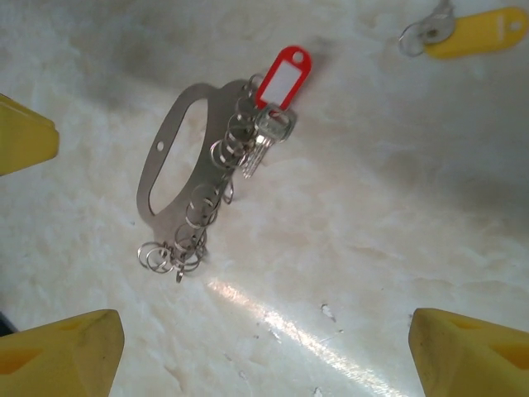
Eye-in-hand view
Q1. Which way would a fan aimed from the yellow tag seen at (474,31) at the red tag seen at (282,78) push the air, left or right as seen by the camera?
A1. Left.

Q2. If you sort the yellow tag seen at (474,31) and the red tag seen at (282,78) by x ascending, which is at index 0, the yellow tag seen at (474,31) or the red tag seen at (282,78)?
A2. The red tag.

